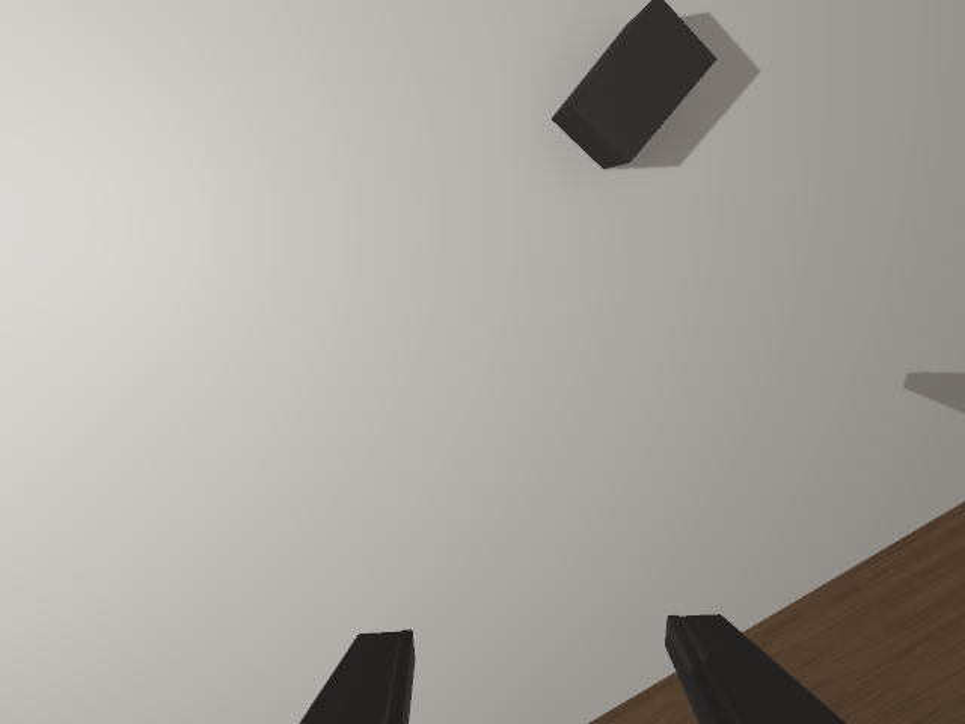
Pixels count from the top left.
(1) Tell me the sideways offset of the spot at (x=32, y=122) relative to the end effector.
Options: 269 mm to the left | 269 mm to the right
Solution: 269 mm to the left
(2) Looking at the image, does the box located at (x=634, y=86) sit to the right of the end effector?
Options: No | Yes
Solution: Yes
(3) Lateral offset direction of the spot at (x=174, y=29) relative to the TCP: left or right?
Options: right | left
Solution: left
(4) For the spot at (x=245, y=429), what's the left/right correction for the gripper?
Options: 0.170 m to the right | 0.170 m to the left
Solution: 0.170 m to the left
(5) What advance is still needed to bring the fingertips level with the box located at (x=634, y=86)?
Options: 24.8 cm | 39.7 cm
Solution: 24.8 cm
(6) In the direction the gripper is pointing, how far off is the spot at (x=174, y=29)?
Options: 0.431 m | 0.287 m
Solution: 0.287 m
